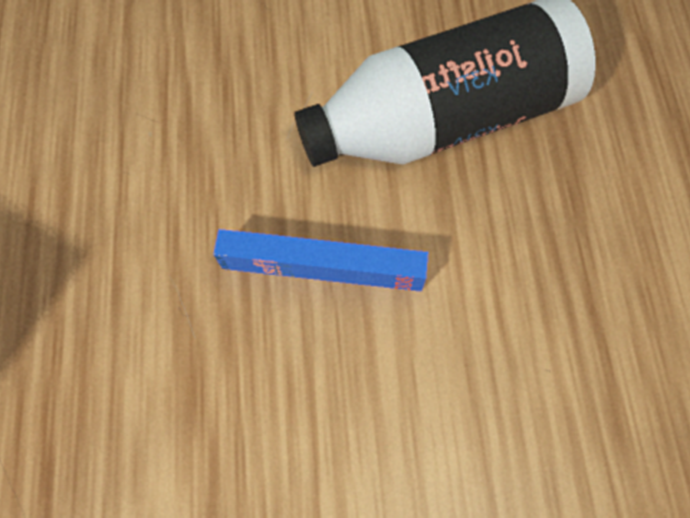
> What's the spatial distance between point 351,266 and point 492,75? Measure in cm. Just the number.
12
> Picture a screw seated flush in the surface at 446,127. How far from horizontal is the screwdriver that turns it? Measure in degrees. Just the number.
23
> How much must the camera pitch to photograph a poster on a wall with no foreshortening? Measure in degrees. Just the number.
70
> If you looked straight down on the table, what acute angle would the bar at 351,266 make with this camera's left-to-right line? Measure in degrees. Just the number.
7
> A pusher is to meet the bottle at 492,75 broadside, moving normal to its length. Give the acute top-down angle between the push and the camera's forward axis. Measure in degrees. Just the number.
21
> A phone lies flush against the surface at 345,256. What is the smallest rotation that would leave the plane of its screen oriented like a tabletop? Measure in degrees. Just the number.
0
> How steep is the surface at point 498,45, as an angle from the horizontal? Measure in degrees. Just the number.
5
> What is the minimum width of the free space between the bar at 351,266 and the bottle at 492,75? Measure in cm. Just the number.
4
